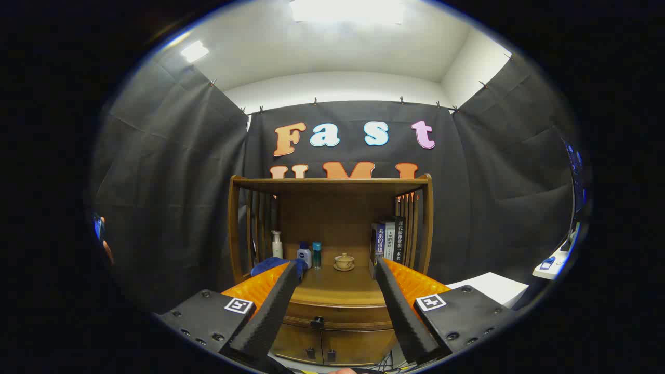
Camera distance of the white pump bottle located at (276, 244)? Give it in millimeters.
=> 655 millimetres.
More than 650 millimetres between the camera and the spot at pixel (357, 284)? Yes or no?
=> No.
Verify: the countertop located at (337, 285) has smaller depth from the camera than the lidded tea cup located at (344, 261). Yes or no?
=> Yes.
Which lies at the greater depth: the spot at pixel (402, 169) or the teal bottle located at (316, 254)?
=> The spot at pixel (402, 169).
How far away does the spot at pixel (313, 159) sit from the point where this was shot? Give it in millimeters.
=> 1219 millimetres.
